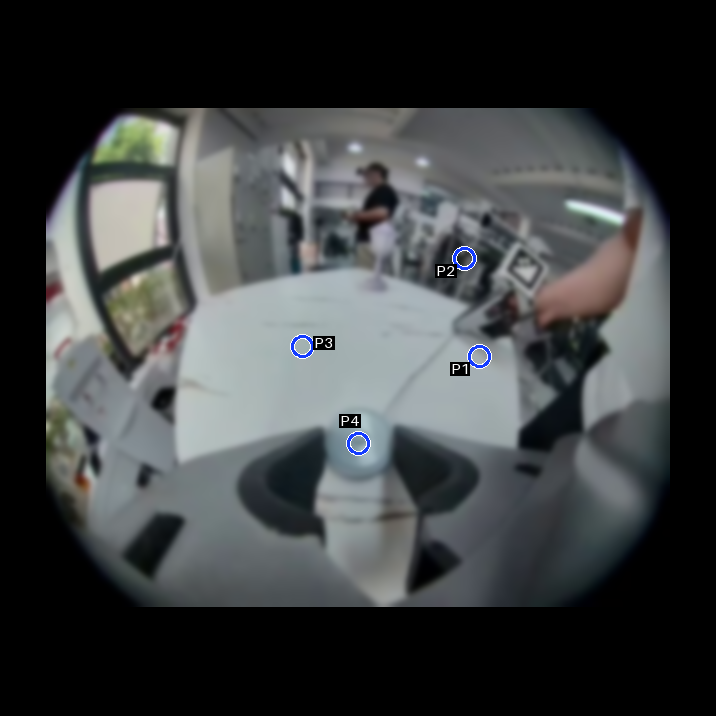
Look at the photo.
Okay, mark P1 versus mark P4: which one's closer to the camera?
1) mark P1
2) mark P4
2
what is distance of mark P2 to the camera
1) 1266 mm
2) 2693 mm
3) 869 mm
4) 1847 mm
4
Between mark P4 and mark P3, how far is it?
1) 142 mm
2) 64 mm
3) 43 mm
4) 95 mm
1
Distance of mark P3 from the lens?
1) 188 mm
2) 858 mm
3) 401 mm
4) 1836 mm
1
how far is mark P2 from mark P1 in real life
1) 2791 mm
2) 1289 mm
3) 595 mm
1
